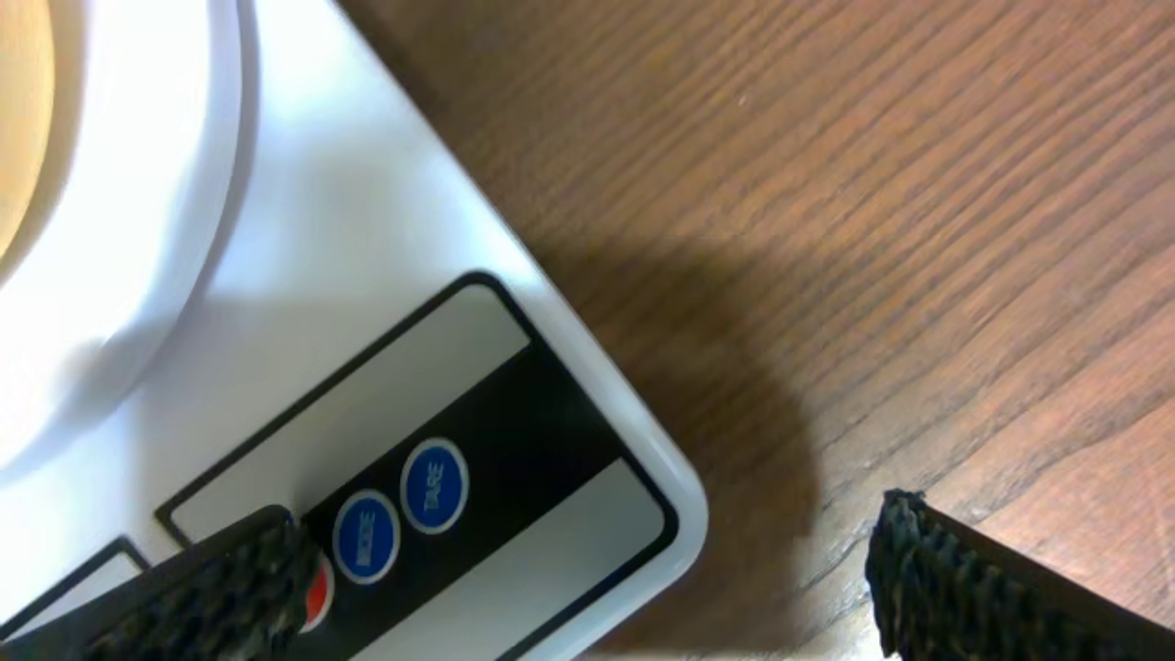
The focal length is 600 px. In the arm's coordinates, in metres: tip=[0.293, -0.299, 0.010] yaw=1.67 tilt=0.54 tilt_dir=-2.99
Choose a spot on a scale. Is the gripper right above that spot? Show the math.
Scale: pixel (549, 423)
Going straight down, the gripper lands at: (586, 538)
Offset right in the image: about -0.006 m
Offset up in the image: about 0.019 m
Image right, in the arm's axes = (cos(yaw), sin(yaw)) = (cos(1.67), sin(1.67)) = (-0.099, 0.995)
Image up, in the arm's axes = (-sin(yaw), cos(yaw)) = (-0.995, -0.099)
Move = offset right * image right + offset up * image up = -0.006 * (-0.099, 0.995) + 0.019 * (-0.995, -0.099) = (-0.018, -0.008) m
Goal = tip + move = (0.293, -0.299) + (-0.018, -0.008) = (0.275, -0.307) m
Distance to move = sqrt((-0.018)^2 + (-0.008)^2) = 0.01970 m
Lined up (within 0.02 m)? 0.01970 < 0.02, so yes
